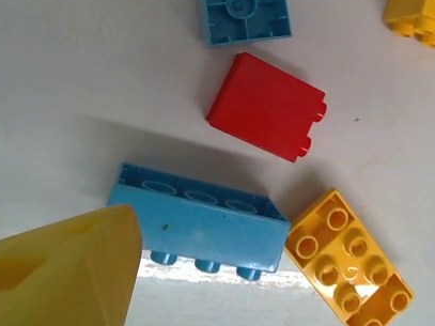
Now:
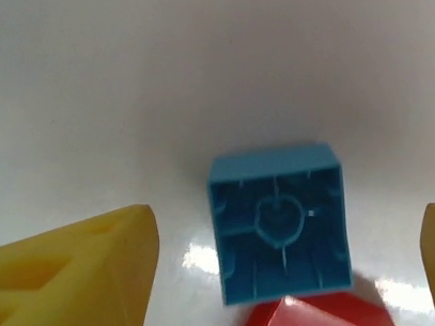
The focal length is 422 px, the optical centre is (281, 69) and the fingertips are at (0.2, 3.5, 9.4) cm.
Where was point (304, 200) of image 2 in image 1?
out of view
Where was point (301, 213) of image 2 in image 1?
[255, 0]
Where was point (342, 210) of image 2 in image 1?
out of view
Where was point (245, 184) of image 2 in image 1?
out of view
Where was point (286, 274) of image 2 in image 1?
[247, 32]
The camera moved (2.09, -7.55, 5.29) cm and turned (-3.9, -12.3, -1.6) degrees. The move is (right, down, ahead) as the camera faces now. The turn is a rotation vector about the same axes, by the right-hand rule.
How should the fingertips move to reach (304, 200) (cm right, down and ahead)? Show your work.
Same point in image 1: out of view, so can't triangulate
Depth by eye: about 10.9 cm
Right of the camera = (x - centre x) * depth / focal length = (304 - 281) * 10.9 / 422 = 0.6 cm
Down from the camera = (y - centre y) * depth / focal length = (200 - 69) * 10.9 / 422 = 3.4 cm
From the fingertips = (right, down, depth) - fingertips = (0.6, 3.4, 10.9) - (0.2, 3.5, 9.4) = (0.4, -0.1, 1.5) cm
Between the fingers? maybe
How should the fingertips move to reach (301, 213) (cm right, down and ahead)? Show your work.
Same point in image 1: (255, 0)
Lens distortion: small
Corrected for the turn = (255, 0) rotated by (3.9, 12.3, 1.6) degrees = (349, -30)
Disparity in y = -30 - 213 = -243 px
Pixels from centre = -30 - 69 = -99 px
Depth = (focal length * move down - pixels from centre * move ahead) / disparity = (422 * (-7.55) - (-99) * 5.29) / (-243) = (-3186.1 - (-523.71)) / (-243) = -2662.39 / (-243) = 11.0 cm
Right of the camera = (x - centre x) * depth / focal length = (301 - 281) * 11.0 / 422 = 0.5 cm
Down from the camera = (y - centre y) * depth / focal length = (213 - 69) * 11.0 / 422 = 3.8 cm
From the fingertips = (right, down, depth) - fingertips = (0.5, 3.8, 11.0) - (0.2, 3.5, 9.4) = (0.3, 0.3, 1.6) cm
Between the fingers? maybe
